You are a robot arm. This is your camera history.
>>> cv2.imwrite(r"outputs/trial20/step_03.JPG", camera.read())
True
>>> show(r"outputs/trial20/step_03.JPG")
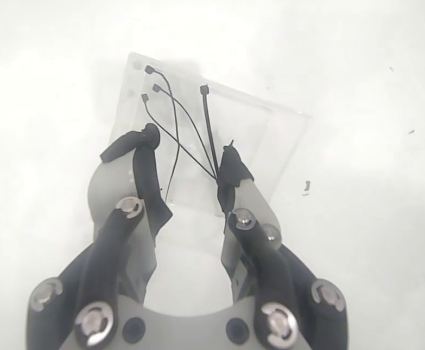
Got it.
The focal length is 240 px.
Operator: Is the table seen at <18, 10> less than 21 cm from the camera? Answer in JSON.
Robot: {"value": true}
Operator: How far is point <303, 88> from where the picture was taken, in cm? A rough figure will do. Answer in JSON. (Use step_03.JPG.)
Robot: {"value_cm": 16}
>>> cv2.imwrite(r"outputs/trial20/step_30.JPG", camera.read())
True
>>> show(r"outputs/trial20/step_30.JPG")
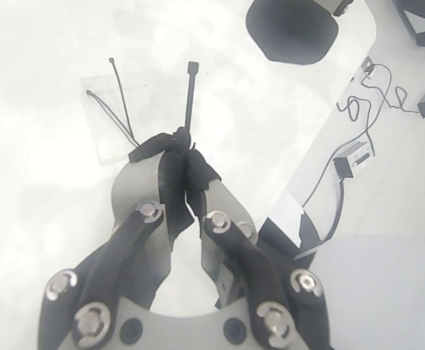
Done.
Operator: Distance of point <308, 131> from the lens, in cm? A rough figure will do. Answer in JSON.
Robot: {"value_cm": 46}
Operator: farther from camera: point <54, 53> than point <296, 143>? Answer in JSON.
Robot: {"value": false}
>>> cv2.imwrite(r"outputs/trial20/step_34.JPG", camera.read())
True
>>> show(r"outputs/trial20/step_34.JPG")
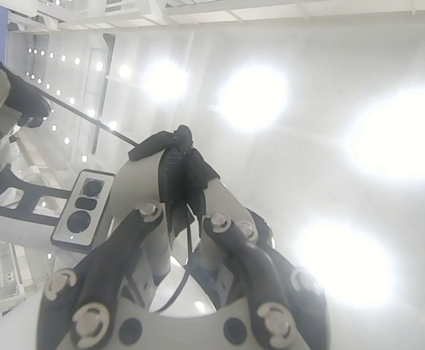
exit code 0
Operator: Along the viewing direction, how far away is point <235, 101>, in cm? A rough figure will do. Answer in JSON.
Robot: {"value_cm": 440}
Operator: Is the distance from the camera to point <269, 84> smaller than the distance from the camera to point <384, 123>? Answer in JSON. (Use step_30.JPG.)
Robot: {"value": true}
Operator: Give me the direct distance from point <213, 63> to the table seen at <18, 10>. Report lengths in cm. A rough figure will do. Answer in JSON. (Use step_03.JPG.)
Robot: {"value_cm": 12}
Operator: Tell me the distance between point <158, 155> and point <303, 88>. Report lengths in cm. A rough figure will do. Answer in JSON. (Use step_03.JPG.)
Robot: {"value_cm": 11}
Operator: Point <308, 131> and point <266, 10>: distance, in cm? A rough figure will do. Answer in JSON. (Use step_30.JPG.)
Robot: {"value_cm": 34}
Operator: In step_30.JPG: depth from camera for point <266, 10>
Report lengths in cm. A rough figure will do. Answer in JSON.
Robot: {"value_cm": 16}
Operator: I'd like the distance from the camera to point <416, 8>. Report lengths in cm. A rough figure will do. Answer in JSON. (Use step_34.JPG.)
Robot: {"value_cm": 295}
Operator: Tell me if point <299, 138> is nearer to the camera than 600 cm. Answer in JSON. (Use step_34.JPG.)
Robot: {"value": true}
